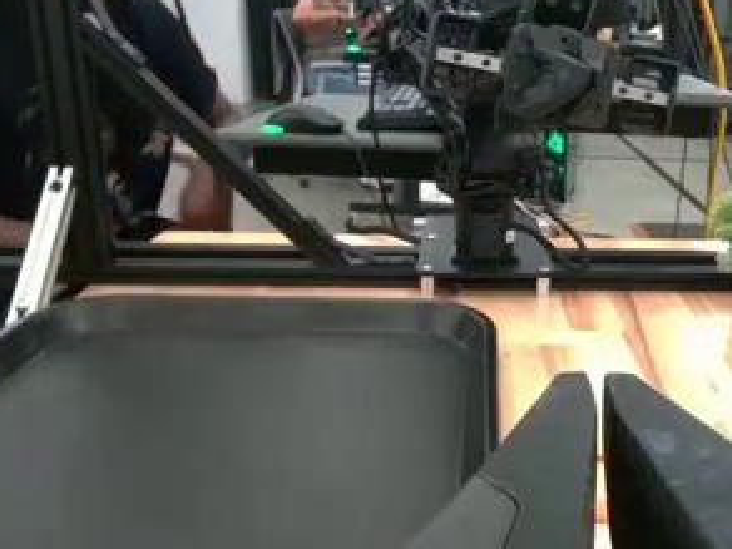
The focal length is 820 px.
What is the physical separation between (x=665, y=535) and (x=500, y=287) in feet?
2.258

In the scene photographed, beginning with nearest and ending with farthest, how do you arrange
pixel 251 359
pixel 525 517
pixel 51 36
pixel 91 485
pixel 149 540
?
pixel 525 517 → pixel 149 540 → pixel 91 485 → pixel 251 359 → pixel 51 36

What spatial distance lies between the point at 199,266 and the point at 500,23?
370 millimetres

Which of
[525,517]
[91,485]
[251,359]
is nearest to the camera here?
[525,517]

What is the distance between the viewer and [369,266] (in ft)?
2.527

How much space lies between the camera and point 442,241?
0.805m

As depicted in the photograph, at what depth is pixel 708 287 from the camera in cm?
73.4

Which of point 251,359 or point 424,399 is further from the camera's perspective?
point 251,359

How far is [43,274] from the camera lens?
2.390 feet

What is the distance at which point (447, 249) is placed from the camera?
0.786 meters

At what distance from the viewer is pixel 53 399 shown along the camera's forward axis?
1.870ft

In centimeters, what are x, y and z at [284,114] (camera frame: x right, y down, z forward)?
(-11.6, -24.4, 127.5)

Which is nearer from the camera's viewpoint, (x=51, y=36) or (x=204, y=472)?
(x=204, y=472)

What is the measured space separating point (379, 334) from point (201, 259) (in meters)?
0.235

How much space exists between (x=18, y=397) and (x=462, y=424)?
28.6cm

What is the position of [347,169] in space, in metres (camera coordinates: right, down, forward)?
(-0.022, -0.156, 1.224)

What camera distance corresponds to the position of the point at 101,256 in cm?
80.2

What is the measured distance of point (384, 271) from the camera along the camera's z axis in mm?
765

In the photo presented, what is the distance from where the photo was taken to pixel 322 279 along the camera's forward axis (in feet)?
2.542

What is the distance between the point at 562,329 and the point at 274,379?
0.762 feet

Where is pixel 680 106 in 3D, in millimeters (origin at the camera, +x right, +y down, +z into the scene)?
(446, -240, 1089)

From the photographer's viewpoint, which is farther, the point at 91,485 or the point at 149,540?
the point at 91,485

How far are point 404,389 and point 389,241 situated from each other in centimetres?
34.1
